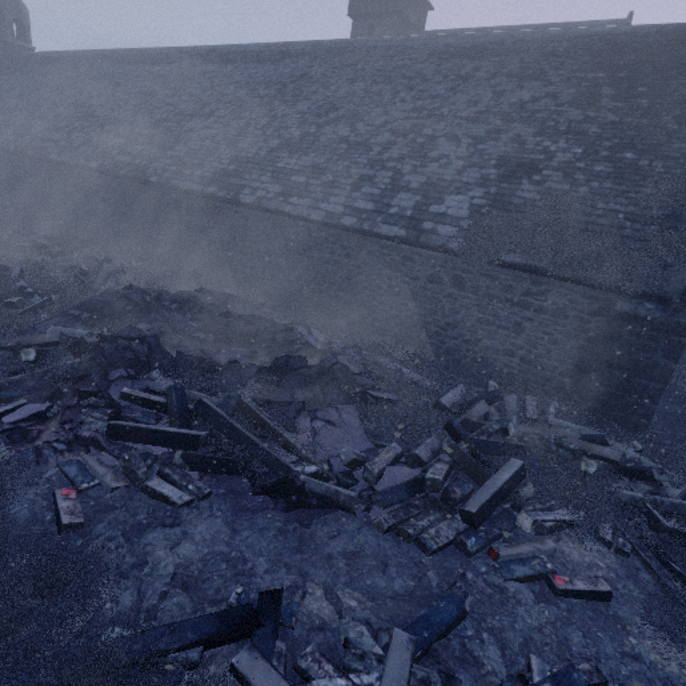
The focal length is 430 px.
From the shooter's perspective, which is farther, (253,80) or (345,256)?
(253,80)

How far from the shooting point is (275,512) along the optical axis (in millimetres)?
5378

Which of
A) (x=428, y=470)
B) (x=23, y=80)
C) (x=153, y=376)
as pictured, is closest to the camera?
(x=428, y=470)

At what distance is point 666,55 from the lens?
36.6ft

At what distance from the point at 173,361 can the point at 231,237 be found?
6.97 m

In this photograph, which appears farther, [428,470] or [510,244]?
[510,244]

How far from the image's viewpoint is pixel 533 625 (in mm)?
4513

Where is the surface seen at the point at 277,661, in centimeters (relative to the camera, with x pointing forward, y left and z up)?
(361, 55, -268)

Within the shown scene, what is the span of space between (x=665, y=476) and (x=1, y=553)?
8.28 m

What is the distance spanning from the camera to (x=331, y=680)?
3569mm

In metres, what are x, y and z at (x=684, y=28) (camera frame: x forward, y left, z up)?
(11.55, -9.05, 8.36)

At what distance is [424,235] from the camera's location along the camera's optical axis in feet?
33.5

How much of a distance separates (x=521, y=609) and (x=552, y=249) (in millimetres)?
6823

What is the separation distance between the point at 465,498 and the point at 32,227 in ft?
69.5

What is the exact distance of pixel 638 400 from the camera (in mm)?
8348

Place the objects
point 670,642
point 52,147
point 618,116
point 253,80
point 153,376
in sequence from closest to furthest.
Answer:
point 670,642 < point 153,376 < point 618,116 < point 253,80 < point 52,147

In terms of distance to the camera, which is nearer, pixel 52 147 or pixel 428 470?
pixel 428 470

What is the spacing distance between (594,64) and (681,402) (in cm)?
926

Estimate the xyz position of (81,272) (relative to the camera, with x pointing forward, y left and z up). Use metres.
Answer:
(12.02, 7.55, 2.04)

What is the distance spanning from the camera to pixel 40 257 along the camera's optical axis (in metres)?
13.6

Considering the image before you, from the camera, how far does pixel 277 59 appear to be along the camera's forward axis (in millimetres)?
18123

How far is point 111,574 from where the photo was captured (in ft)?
13.5

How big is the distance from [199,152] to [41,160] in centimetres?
969
